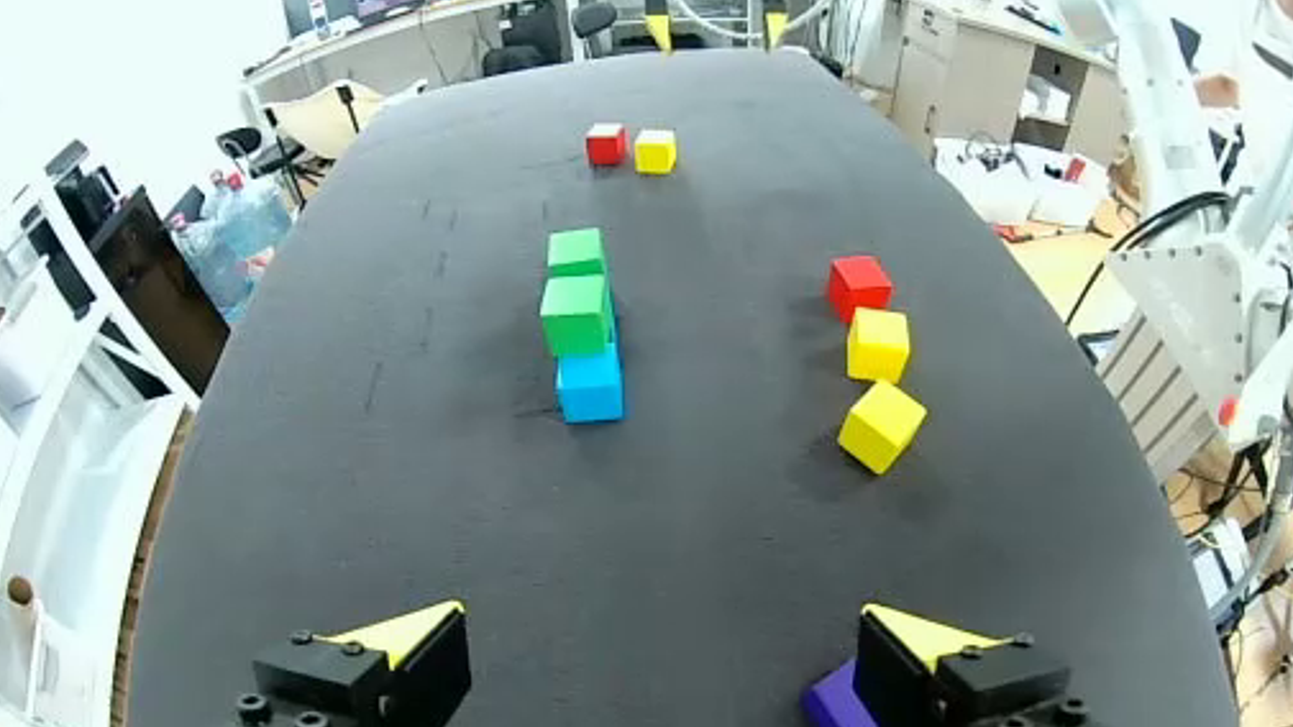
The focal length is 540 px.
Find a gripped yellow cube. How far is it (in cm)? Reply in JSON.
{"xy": [654, 147], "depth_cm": 42.9}
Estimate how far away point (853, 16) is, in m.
1.937
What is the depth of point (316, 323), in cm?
36.0
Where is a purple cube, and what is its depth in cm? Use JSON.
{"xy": [830, 700], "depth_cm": 17.3}
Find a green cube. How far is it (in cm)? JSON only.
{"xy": [574, 308], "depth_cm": 25.8}
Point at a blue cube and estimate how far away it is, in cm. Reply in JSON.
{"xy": [587, 380], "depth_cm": 26.8}
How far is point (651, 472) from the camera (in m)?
0.271
